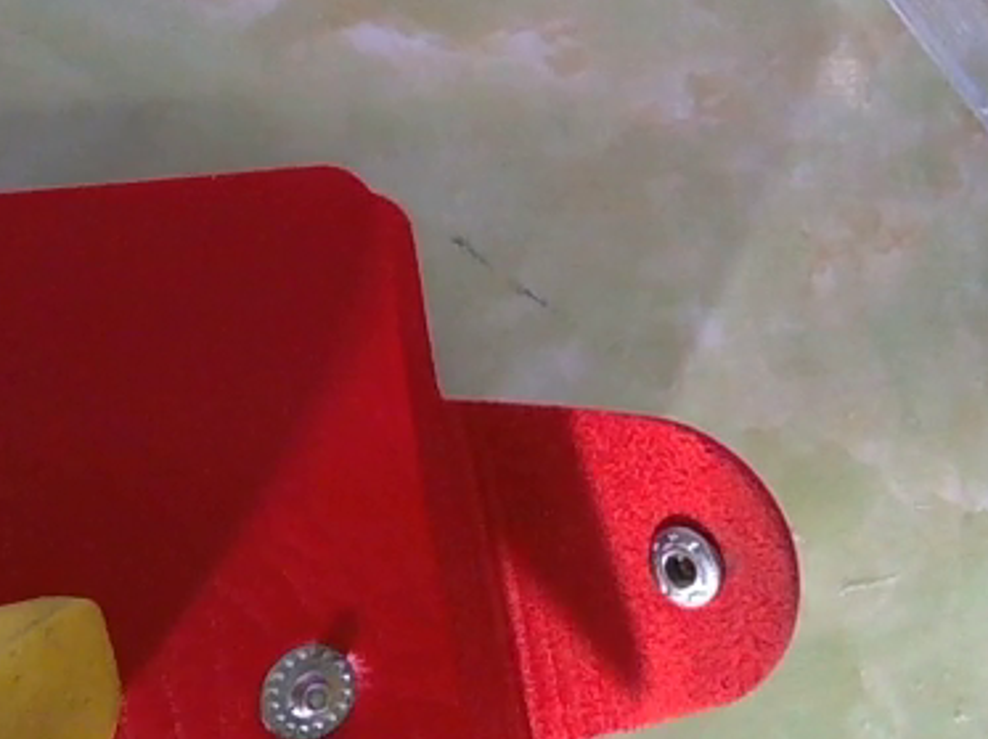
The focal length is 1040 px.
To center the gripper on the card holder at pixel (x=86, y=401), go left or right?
left

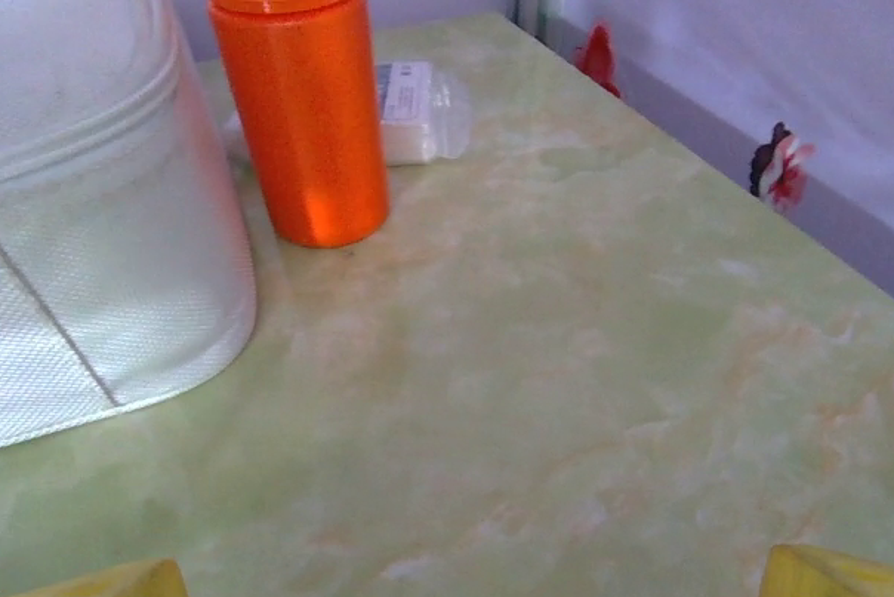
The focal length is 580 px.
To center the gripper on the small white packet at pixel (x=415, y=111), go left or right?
left

